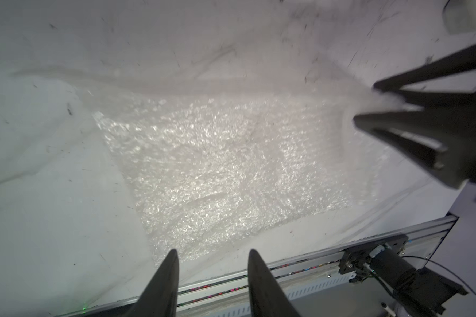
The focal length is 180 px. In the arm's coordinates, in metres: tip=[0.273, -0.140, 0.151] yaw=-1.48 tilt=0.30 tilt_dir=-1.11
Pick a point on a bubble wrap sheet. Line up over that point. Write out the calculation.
Bubble wrap sheet: pixel (232, 164)
Where the gripper would land: (185, 162)
Error right in the picture ≈ 0.059 m
Error up in the picture ≈ -0.008 m
Picture right, in the arm's axes = (cos(yaw), sin(yaw)) = (cos(-1.48), sin(-1.48)) = (0.091, -0.996)
Picture up, in the arm's axes = (-sin(yaw), cos(yaw)) = (0.996, 0.091)
Move = error right * picture right + error up * picture up = 0.059 * (0.091, -0.996) + (-0.008) * (0.996, 0.091) = (-0.003, -0.059) m
Goal = tip + move = (0.273, -0.140) + (-0.003, -0.059) = (0.270, -0.199) m
Distance to move = sqrt((-0.003)^2 + (-0.059)^2) = 0.059 m
Lined up before the move (within 0.02 m)? 0.059 >= 0.02, so no
